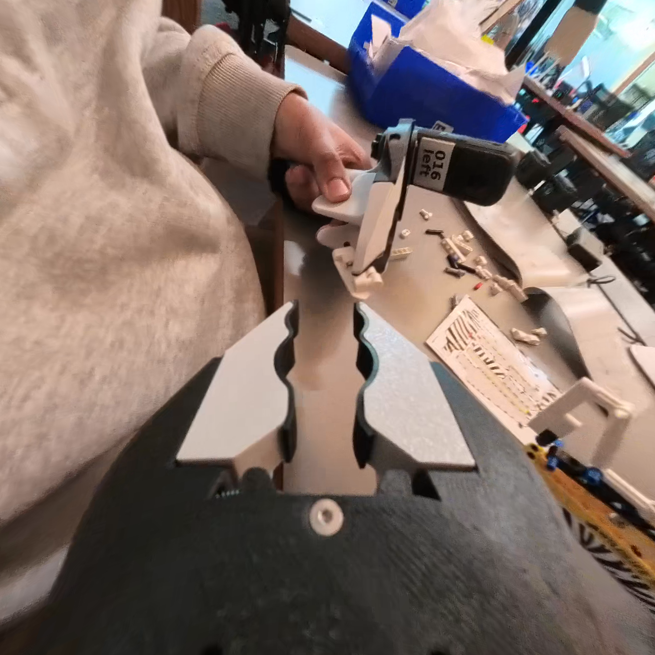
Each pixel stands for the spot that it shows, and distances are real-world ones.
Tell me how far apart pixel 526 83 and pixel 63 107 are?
298.4 cm

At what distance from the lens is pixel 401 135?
0.19 meters

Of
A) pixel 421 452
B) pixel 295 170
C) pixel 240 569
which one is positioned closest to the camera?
pixel 240 569

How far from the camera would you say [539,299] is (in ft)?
1.24

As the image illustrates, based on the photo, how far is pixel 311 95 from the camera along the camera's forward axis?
0.43 metres

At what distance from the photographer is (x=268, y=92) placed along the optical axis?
21.1 centimetres

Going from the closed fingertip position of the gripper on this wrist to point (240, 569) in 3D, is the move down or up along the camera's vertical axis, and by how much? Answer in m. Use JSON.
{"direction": "down", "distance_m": 0.053}

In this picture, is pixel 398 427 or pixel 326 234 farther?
pixel 326 234

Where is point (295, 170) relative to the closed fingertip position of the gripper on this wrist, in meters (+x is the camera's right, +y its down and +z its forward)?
(-0.026, -0.114, 0.071)

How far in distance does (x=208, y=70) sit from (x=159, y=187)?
140mm

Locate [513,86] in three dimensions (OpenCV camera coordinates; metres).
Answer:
(0.304, -0.394, 0.449)

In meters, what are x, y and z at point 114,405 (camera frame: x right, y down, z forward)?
(-0.090, 0.033, 0.116)

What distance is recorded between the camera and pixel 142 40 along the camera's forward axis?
0.15 metres

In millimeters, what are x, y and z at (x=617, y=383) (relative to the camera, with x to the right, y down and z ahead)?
(340, 66, 322)

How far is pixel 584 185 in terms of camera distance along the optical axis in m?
0.60

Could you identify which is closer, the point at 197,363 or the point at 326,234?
the point at 197,363

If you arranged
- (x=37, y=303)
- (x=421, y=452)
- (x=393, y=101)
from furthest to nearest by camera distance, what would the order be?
(x=393, y=101) → (x=37, y=303) → (x=421, y=452)

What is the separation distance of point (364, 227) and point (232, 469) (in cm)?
14.9

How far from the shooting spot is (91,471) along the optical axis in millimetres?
118

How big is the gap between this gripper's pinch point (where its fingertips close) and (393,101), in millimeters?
464

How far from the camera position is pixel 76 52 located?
4.74 inches

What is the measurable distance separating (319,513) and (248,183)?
0.29m

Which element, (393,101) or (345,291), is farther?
(393,101)

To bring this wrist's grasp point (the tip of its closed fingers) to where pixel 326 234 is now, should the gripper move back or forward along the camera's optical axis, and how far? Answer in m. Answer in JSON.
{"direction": "forward", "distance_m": 0.067}

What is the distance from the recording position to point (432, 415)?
7.4cm

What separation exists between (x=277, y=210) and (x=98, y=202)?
0.16 meters

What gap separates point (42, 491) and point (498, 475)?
0.15 meters
